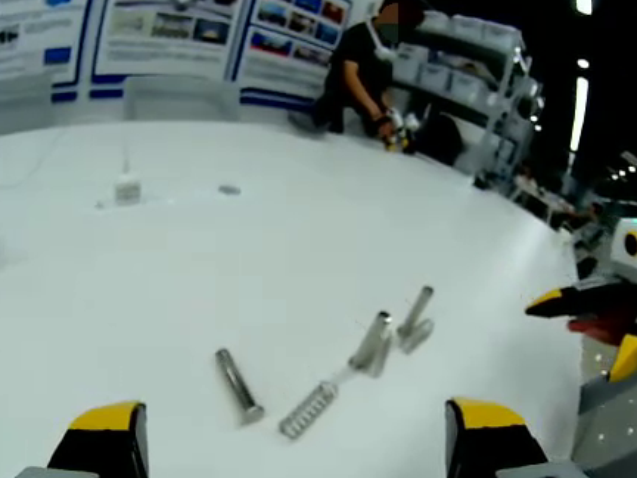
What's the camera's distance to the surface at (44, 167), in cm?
39.4cm
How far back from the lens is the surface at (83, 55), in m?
1.206m
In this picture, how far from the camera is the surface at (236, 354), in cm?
22.1cm
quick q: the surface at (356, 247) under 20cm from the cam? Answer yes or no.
no
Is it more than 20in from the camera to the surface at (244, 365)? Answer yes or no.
no
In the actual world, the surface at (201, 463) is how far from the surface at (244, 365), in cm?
8.6cm
